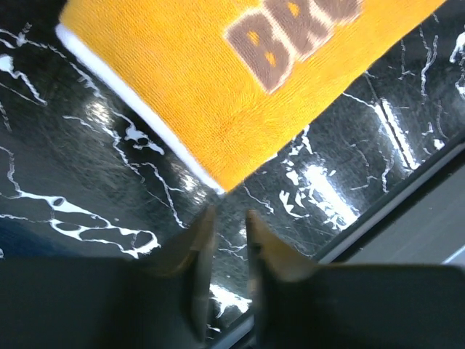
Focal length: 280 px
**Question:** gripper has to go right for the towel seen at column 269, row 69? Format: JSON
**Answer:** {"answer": true}

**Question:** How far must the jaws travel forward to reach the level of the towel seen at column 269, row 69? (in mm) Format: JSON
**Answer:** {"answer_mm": 59}

